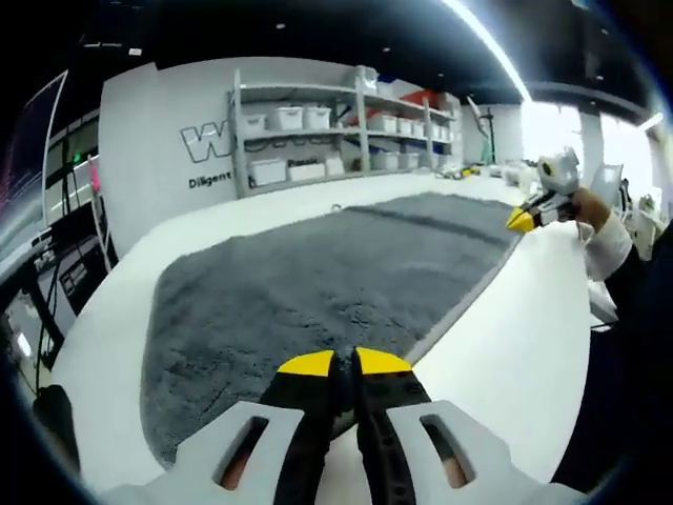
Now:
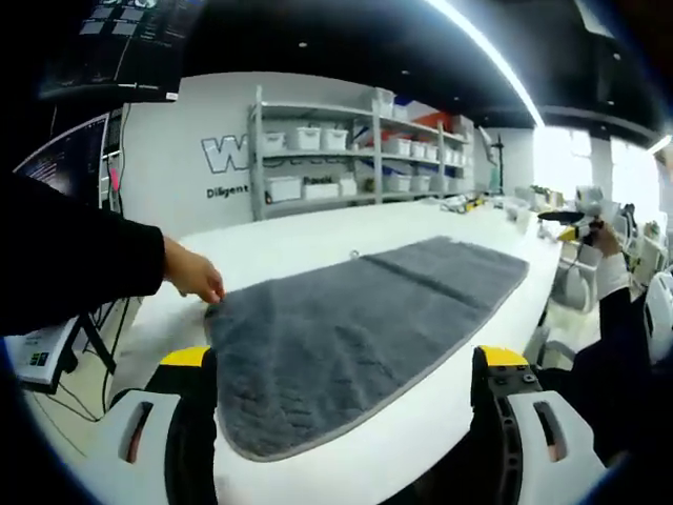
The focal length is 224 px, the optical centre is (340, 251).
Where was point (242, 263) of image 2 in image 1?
[212, 232]
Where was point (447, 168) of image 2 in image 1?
[435, 145]
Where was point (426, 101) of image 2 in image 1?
[410, 79]
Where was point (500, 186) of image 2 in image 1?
[492, 157]
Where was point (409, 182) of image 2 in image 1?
[397, 159]
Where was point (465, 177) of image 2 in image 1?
[453, 153]
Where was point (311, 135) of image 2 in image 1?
[293, 114]
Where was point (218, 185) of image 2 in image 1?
[200, 175]
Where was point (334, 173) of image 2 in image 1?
[320, 154]
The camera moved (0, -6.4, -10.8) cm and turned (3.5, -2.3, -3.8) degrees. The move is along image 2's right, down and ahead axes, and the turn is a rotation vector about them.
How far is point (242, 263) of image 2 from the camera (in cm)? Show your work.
Same point in image 1: (212, 232)
Lens distortion: too large to triangulate
Estimated depth ~ 55.0 cm
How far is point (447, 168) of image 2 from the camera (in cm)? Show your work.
Same point in image 1: (435, 145)
Lens distortion: too large to triangulate
Estimated depth ~ 432.1 cm
